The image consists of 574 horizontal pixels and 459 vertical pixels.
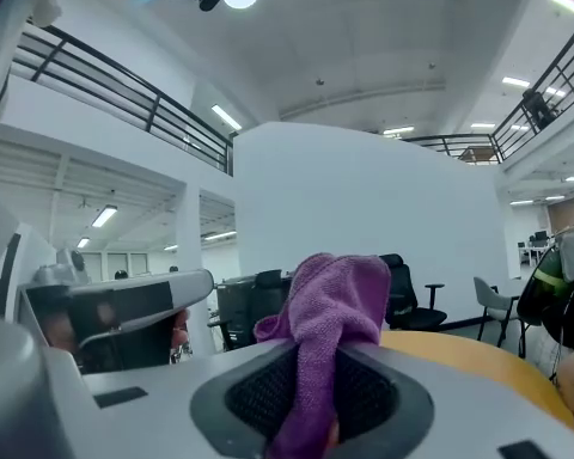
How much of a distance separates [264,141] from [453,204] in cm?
304.7

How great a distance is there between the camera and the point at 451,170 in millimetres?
1833

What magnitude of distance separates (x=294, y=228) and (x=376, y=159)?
4.901 ft

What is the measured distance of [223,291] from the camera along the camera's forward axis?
1.91m

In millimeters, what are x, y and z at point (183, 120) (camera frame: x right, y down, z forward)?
(-1667, -1739, 2547)

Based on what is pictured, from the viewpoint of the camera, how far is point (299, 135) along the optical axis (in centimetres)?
274.3

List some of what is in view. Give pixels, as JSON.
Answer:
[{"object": "cloth", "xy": [324, 342]}]

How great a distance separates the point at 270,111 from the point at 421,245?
219.59 inches

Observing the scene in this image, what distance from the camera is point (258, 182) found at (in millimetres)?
2898

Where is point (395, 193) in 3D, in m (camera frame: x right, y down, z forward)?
(1.385, -0.507, 2.076)

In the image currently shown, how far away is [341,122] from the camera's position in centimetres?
596.6

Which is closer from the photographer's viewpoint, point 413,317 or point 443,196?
point 413,317

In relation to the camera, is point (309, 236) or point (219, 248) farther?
point (219, 248)

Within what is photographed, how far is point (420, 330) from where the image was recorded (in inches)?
45.76

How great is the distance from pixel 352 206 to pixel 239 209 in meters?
1.78

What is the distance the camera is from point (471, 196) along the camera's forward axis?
1689mm

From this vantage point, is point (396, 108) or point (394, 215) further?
point (396, 108)

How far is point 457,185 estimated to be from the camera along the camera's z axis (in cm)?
178.1
